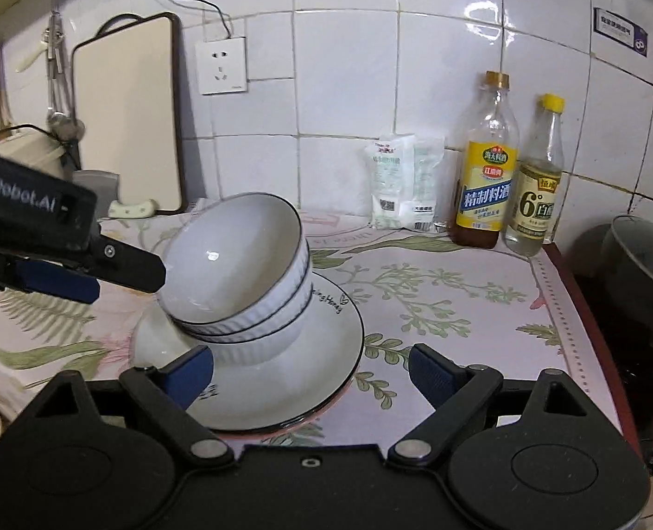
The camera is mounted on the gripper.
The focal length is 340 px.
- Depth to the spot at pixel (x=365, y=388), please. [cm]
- It's about 29.6 centimetres away.
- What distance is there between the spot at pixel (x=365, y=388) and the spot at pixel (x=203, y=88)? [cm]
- Roughly 51.1 centimetres in a straight line.
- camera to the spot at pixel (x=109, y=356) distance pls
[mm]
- Its depth is about 311 millimetres.
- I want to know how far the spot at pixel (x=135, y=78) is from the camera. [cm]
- Approximately 47.1 centimetres.
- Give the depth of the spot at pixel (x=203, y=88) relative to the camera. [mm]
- That's 494 millimetres.
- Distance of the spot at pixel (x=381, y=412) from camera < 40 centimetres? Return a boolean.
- true
